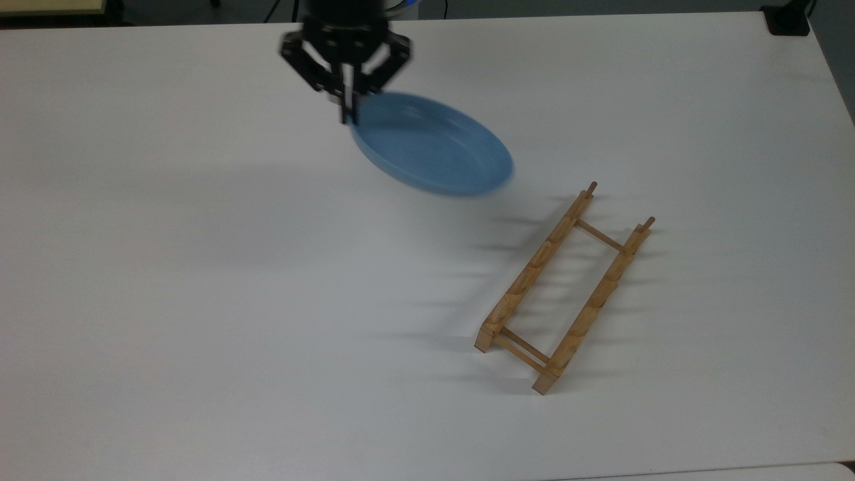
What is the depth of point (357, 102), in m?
0.616
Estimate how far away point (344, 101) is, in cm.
61.2
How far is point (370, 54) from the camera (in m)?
0.571
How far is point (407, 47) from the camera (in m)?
0.570
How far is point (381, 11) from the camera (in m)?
0.533
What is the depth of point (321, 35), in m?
0.554
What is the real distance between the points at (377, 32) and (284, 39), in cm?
9.0
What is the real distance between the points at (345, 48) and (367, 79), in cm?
4.5
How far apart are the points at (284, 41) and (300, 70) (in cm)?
3.0
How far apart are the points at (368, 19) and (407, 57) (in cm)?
6.2
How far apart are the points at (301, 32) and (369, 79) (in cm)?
8.1
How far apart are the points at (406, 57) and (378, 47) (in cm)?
2.8
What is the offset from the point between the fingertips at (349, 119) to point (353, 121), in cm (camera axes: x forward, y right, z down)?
-1.1, 0.6, 0.4
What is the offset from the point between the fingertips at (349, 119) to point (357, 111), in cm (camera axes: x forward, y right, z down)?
-1.7, 1.1, -0.5
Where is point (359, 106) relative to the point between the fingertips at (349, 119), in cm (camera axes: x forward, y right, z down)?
-2.0, 1.3, -1.0
